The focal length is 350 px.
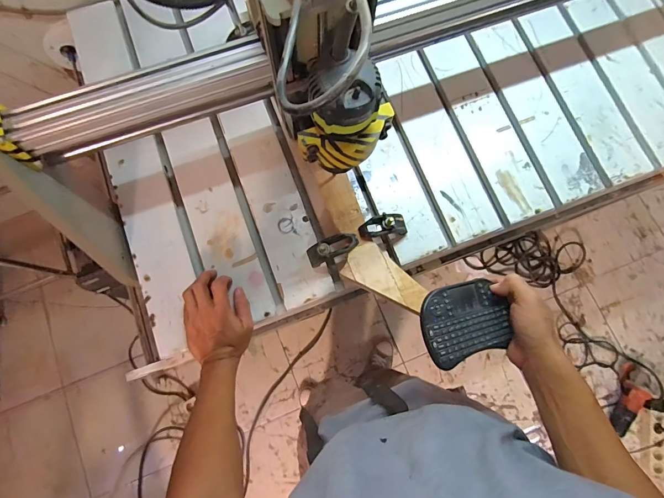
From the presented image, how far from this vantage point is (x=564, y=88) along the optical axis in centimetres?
66.5

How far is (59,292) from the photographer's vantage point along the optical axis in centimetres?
130.7

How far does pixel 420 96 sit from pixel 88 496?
1.59 metres

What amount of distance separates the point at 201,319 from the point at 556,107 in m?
0.72

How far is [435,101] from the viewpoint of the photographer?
25.90 inches

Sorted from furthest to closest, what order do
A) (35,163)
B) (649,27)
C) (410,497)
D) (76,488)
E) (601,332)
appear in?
(601,332) → (76,488) → (649,27) → (35,163) → (410,497)

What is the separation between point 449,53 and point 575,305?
1165mm

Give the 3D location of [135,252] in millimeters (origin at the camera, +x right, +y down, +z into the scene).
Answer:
(-329, 6, 590)

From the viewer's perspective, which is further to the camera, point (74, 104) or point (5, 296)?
point (5, 296)

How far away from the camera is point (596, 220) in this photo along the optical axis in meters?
1.42

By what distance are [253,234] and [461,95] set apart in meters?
0.46

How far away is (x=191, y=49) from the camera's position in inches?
26.75

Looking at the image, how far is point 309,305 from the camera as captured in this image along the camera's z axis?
58.0cm

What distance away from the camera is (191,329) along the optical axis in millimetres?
534

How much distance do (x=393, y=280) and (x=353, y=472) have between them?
28.8 centimetres

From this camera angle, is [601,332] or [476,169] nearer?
[476,169]

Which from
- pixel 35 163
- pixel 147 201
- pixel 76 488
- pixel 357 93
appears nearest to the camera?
pixel 357 93

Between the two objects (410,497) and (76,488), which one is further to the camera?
(76,488)

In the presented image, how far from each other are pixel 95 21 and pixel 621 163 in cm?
101.5

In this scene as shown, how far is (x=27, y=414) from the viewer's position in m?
1.23

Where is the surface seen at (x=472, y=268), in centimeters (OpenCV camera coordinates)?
(55.2, 7.5, 138.5)

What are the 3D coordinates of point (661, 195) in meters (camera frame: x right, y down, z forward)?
(1.347, -0.220, 1.443)

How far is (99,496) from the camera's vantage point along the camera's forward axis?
1.20m
